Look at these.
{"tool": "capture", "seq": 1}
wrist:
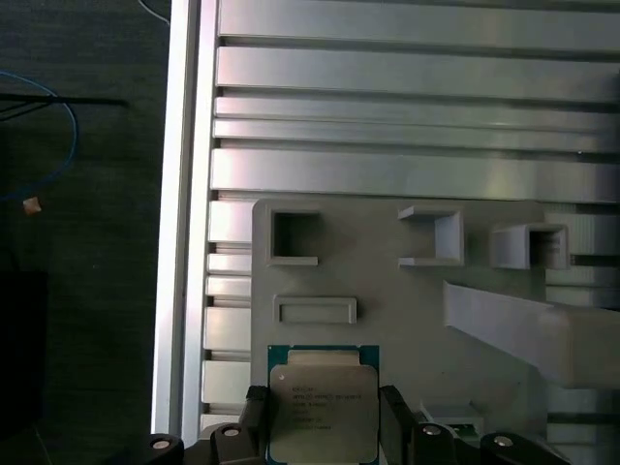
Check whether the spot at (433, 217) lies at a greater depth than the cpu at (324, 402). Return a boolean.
true
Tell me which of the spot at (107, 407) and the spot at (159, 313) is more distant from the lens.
the spot at (107, 407)
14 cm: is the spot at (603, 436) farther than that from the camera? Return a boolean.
true
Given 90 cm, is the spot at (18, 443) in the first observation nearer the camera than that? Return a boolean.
false
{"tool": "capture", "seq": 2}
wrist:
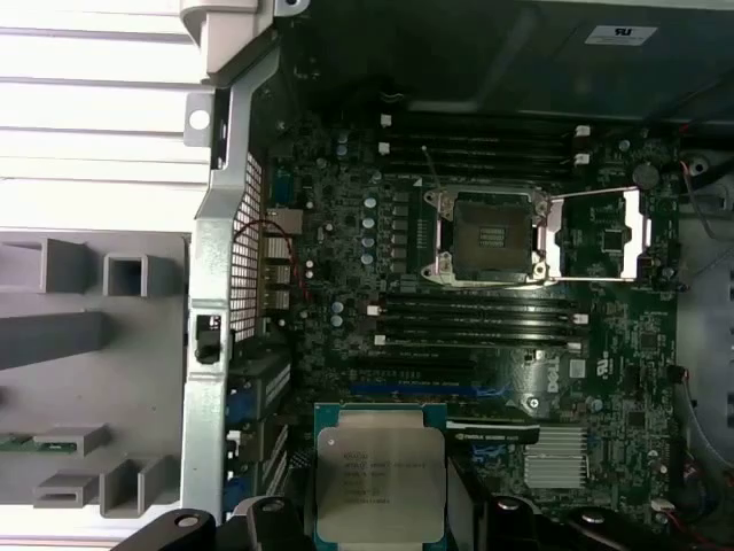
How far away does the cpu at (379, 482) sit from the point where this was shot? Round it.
14 cm
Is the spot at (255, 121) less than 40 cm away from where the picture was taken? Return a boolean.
true
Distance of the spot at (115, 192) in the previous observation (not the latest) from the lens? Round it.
112 cm
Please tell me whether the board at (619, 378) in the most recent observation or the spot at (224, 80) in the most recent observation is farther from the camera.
the board at (619, 378) in the most recent observation
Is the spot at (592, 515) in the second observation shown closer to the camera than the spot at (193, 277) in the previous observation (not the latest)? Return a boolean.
true
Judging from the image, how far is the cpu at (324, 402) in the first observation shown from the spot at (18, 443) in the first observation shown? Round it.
138 cm
